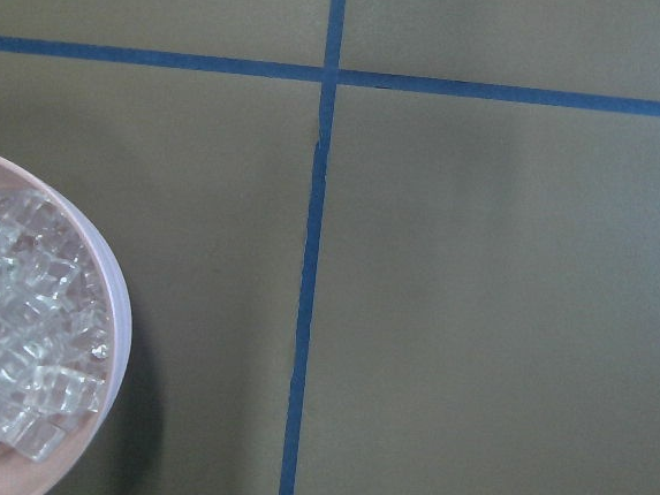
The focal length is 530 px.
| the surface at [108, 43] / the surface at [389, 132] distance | 7.9 inches |
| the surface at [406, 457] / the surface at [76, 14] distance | 14.8 inches |
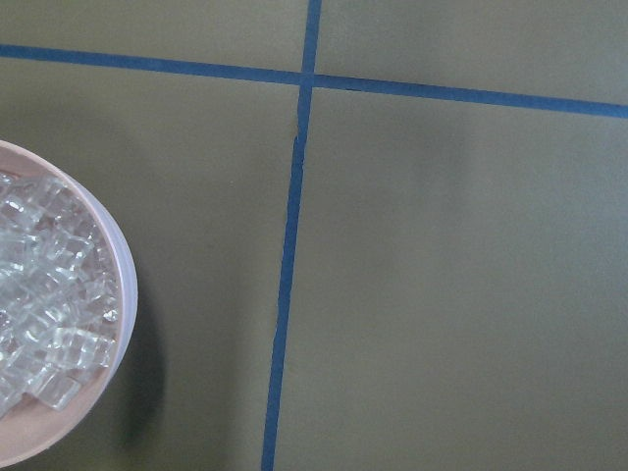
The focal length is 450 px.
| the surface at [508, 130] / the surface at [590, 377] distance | 8.3 inches |
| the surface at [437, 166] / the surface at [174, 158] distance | 8.2 inches |
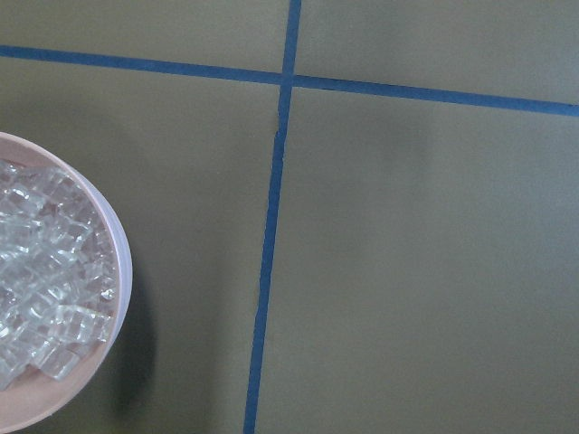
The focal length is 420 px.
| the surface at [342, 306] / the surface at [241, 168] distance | 5.9 inches |
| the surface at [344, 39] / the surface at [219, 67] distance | 4.4 inches |
